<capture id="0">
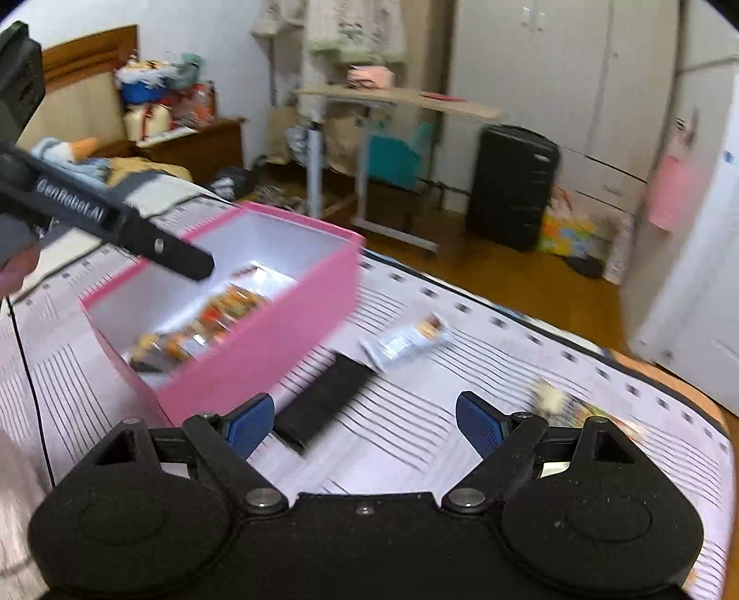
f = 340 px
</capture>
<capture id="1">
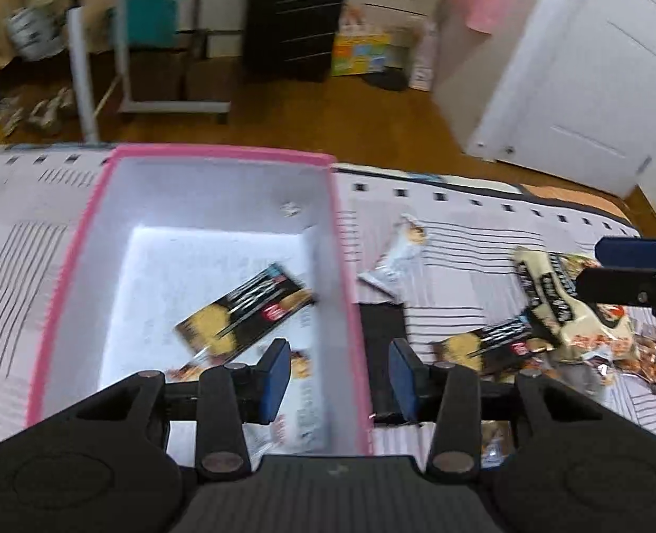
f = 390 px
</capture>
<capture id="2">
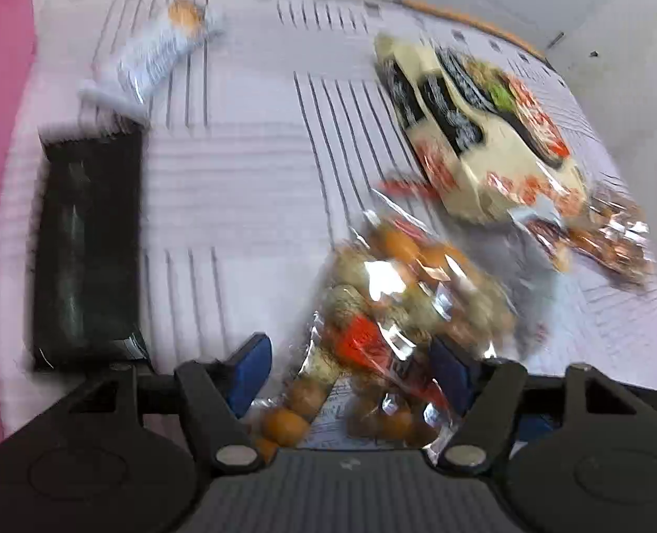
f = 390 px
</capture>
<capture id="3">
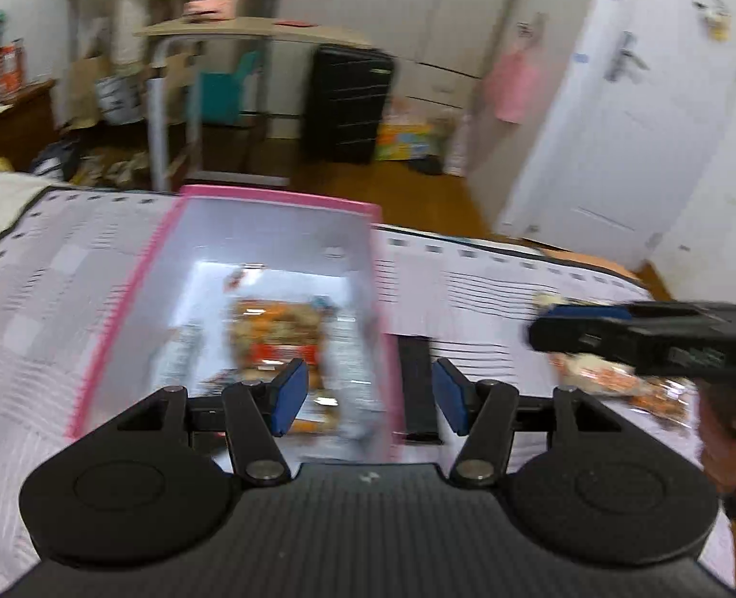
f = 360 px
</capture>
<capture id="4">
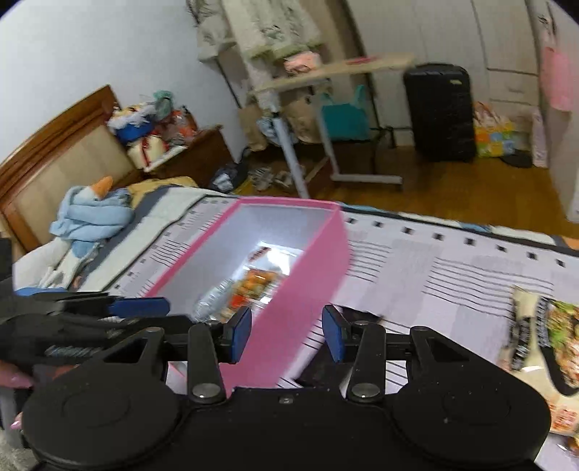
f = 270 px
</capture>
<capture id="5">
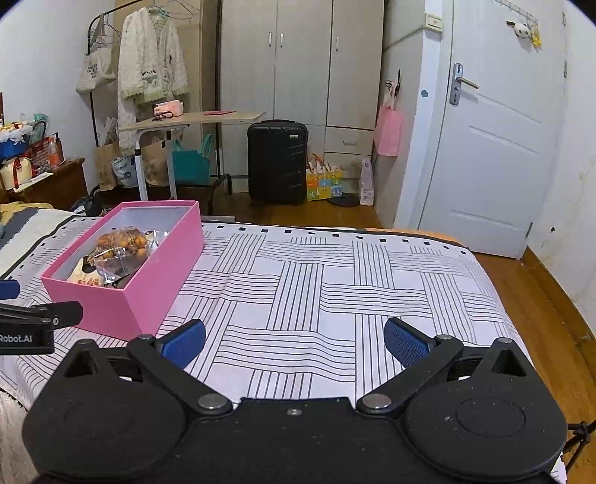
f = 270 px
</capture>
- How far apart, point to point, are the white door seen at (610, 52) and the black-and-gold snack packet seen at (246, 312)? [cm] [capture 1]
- The distance from the white door seen at (610, 52) to the black-and-gold snack packet seen at (246, 312) is 149.3 centimeters.
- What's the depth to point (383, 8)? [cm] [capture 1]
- Judging by eye, point (383, 8) is 146.2 centimeters from the camera.
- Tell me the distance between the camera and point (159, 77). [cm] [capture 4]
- Seen from the camera, point (159, 77) lies at a depth of 128.1 centimeters.
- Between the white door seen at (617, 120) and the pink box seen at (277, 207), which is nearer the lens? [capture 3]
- Checking the pink box seen at (277, 207) against the white door seen at (617, 120), the one with less depth is the pink box.
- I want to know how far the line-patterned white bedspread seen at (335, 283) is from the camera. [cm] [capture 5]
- The depth of the line-patterned white bedspread seen at (335, 283) is 49.5 centimeters.
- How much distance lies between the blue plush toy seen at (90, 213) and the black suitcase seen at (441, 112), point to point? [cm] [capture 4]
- Between the blue plush toy seen at (90, 213) and the black suitcase seen at (441, 112), the distance is 167.2 centimeters.
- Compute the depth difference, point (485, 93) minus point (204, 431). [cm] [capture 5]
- The additional distance from the camera to point (485, 93), beyond point (204, 431), is 89.7 centimeters.
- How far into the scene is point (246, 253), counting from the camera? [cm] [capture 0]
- Point (246, 253) is at a depth of 51.8 centimeters.
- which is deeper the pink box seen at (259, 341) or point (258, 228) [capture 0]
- Between the pink box seen at (259, 341) and point (258, 228), the more distant from the lens is point (258, 228).
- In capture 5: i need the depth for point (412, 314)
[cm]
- From where the picture was taken, point (412, 314) is about 42.6 centimeters away.
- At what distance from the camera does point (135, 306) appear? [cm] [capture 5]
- Point (135, 306) sits 32.8 centimeters from the camera.
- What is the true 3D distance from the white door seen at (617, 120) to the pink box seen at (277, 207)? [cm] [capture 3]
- The distance of the white door seen at (617, 120) from the pink box seen at (277, 207) is about 139.8 centimeters.
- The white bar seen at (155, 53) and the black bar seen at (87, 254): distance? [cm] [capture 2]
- Between the white bar seen at (155, 53) and the black bar seen at (87, 254), the distance is 12.0 centimeters.
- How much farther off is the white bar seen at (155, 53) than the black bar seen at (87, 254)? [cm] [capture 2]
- With the black bar seen at (87, 254) set to zero depth, the white bar seen at (155, 53) sits at 3.4 centimeters.
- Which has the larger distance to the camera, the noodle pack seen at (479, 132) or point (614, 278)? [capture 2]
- Of the noodle pack seen at (479, 132) and point (614, 278), the camera is farther from point (614, 278).
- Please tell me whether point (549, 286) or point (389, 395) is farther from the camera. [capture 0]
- For point (549, 286) versus point (389, 395), the deeper object is point (549, 286).
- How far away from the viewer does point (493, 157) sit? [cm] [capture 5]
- The z-distance from the camera to point (493, 157) is 112.4 centimeters.
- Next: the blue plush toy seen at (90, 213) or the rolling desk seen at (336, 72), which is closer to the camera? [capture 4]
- Checking the blue plush toy seen at (90, 213) against the rolling desk seen at (336, 72), the one with less depth is the rolling desk.
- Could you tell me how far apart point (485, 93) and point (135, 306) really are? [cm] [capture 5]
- The distance from point (485, 93) to point (135, 306) is 159.6 centimeters.
